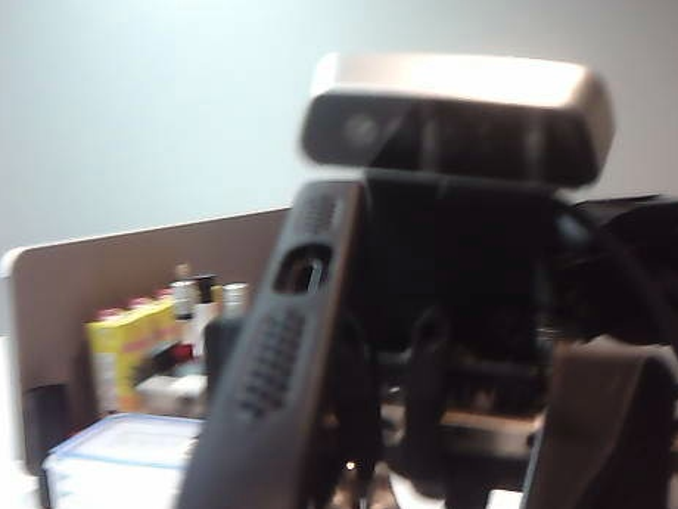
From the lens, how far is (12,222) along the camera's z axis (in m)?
2.39

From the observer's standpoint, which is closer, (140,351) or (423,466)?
(423,466)

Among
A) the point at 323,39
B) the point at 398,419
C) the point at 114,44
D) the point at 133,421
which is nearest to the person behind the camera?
the point at 398,419

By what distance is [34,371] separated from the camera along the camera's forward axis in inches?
38.04

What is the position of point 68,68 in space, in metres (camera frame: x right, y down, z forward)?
(-0.838, -0.581, 2.168)

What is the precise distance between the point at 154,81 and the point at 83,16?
29.7 cm

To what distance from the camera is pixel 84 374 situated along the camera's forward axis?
1050mm

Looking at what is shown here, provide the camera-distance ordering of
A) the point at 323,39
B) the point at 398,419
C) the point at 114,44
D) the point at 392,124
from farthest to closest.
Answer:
the point at 114,44, the point at 323,39, the point at 398,419, the point at 392,124

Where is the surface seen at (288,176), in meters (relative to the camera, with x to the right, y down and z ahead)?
(-0.151, -0.234, 2.016)

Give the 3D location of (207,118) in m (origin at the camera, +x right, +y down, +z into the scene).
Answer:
(-0.395, -0.410, 2.054)

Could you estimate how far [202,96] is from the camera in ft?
6.70

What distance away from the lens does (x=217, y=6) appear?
6.439 feet

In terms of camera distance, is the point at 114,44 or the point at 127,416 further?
the point at 114,44

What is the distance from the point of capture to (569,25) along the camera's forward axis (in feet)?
5.42

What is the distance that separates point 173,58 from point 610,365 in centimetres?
206.0

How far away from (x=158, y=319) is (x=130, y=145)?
1218 mm

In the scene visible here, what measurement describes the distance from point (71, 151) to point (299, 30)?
876mm

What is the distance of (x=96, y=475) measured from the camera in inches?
32.59

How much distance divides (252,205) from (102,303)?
1025mm

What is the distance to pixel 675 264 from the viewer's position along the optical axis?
0.26m

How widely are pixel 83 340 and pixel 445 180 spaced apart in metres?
0.98

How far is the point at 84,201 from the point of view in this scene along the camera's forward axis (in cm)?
227.7

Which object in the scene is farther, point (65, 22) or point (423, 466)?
point (65, 22)
